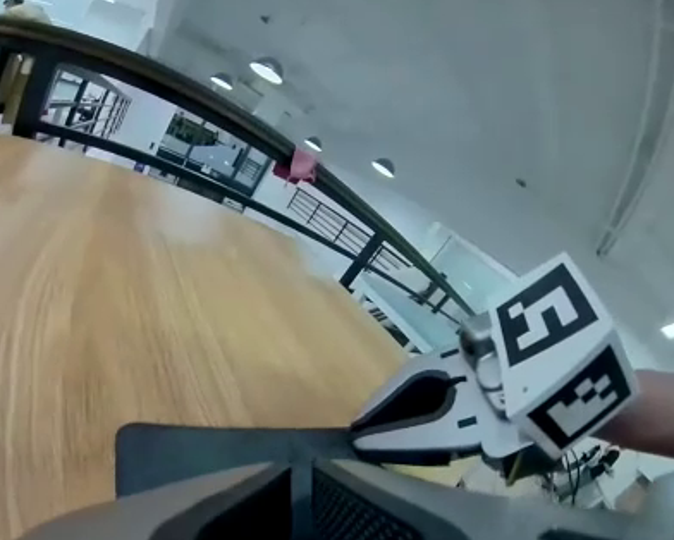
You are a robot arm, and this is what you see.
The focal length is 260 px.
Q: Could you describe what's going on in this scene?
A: A wide, tilted view shows a wooden tabletop with a dark flat piece near the bottom and a white device carrying black-and-white square markers at the right. Behind the table is a dark railing with a pinkish-red cloth on it, in a bright indoor space with a pale ceiling and round hanging lamps.
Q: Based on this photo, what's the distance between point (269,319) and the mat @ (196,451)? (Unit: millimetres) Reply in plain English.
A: The segment joining point (269,319) and the mat @ (196,451) has a length of 193 millimeters.
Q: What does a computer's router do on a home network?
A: Directs data between devices and the internet.
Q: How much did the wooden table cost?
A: Can't tell from the photo.
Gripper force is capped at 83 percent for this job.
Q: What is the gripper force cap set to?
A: 83 percent
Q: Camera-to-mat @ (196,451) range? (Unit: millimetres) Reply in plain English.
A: Along the camera's viewing axis, the mat @ (196,451) is 102 millimeters out.
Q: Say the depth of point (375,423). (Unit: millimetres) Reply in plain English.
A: By my estimate, point (375,423) is 193 millimeters from the camera.
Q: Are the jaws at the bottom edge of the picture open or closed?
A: They look closed or very nearly closed, with the two dark tips close together.
